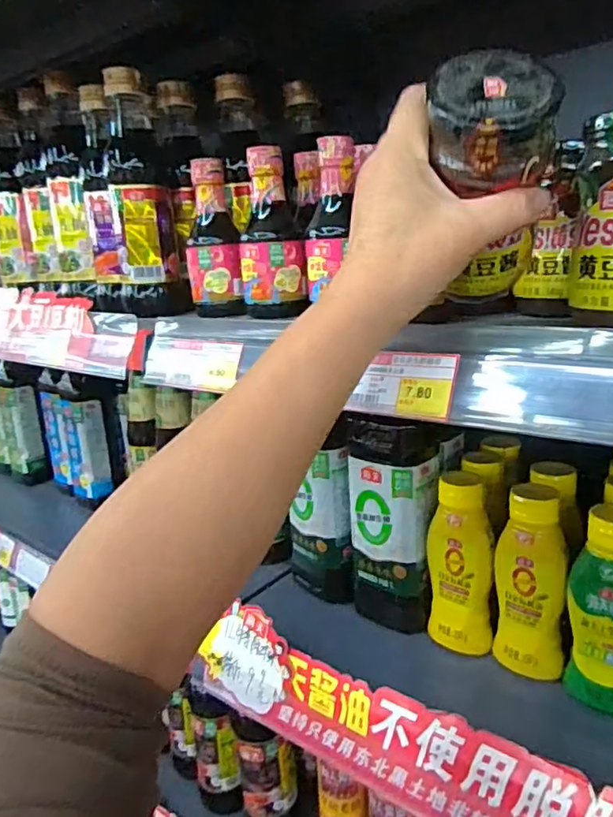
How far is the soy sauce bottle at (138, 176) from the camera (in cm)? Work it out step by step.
Edge pixels: (117, 65), (148, 317)
True span: about 26.3 cm
Span in pixels = sqrt((148 - 117)^2 + (317 - 65)^2) = 254 px
Focal length: about 590 px
Depth = focal length * true span / span in pixels = 590 * 26.3 / 254 = 61.1 cm
